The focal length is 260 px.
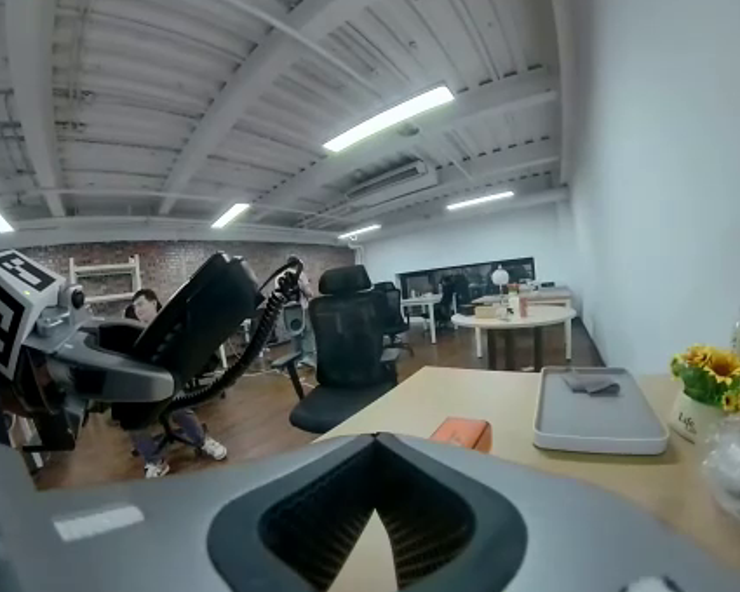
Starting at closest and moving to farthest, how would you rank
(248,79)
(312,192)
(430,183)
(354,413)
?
(354,413) → (248,79) → (430,183) → (312,192)

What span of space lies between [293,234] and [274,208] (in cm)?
122.7

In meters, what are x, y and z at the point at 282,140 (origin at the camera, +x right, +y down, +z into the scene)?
(-1.063, -1.892, 2.880)

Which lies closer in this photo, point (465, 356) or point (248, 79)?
point (248, 79)

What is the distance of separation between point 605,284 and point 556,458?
2566 mm

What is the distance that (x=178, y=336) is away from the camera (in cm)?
17.9

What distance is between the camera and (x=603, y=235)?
1888 millimetres

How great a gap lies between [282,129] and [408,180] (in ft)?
6.108

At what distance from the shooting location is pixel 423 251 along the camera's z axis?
5.426 m

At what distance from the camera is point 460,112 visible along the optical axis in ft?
7.476

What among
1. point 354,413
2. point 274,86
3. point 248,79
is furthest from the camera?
point 274,86

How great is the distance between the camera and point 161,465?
148.2 cm

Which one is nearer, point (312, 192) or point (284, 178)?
point (284, 178)

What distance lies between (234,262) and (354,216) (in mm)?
5225

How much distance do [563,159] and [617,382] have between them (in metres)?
3.792

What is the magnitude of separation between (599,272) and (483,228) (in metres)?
2.982

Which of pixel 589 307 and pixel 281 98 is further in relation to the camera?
pixel 589 307

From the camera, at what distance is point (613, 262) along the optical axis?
5.357 feet

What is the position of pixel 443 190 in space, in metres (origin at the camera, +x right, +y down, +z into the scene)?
(1.415, -2.074, 4.855)

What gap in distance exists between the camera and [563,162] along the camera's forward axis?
2.993 m

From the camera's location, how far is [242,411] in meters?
2.468

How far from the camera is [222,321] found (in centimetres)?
19.1

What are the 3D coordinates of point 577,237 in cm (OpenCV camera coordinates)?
(335.0, -98.4, 354.3)
